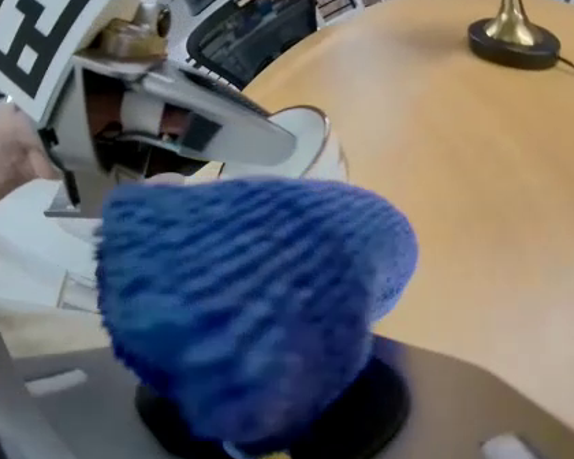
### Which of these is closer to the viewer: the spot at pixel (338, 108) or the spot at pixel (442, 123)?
The spot at pixel (442, 123).

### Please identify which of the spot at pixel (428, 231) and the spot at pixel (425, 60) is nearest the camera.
The spot at pixel (428, 231).

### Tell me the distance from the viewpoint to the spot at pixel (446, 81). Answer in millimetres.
171 mm.

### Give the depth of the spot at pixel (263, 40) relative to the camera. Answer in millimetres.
573 mm.

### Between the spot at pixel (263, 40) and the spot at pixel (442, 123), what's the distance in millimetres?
751 mm.

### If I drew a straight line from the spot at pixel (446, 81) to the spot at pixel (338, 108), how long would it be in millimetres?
140 mm.

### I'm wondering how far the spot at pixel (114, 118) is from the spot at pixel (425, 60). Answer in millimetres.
350 mm.

